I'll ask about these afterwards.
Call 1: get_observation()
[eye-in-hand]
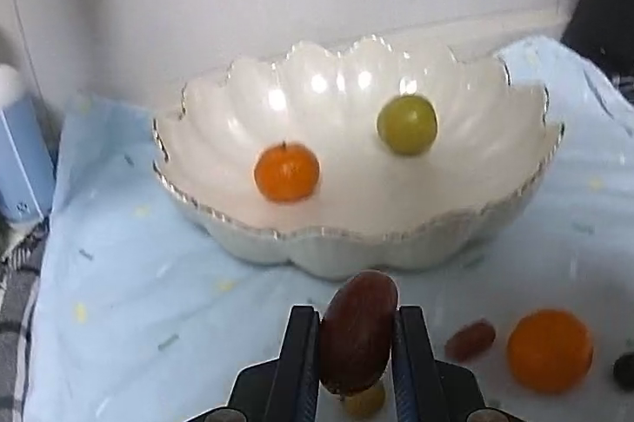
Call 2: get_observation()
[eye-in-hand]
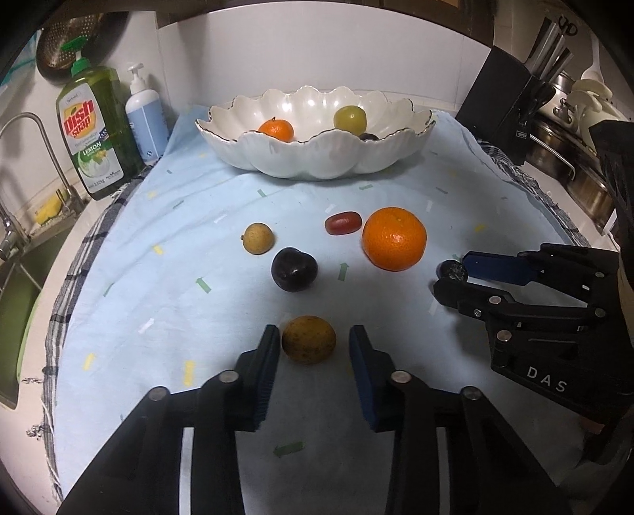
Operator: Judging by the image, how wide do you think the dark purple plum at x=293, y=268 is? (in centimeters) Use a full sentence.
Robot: The true width of the dark purple plum at x=293, y=268 is 2.8 cm.
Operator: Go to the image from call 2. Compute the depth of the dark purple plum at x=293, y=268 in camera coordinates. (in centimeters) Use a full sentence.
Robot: The depth of the dark purple plum at x=293, y=268 is 14.3 cm.
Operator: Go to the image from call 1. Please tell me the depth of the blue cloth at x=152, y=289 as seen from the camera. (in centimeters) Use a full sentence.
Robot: Along the camera's viewing axis, the blue cloth at x=152, y=289 is 31.9 cm out.
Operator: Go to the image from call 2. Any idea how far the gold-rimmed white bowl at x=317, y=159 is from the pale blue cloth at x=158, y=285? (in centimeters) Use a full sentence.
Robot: The actual distance between the gold-rimmed white bowl at x=317, y=159 and the pale blue cloth at x=158, y=285 is close to 15.9 cm.
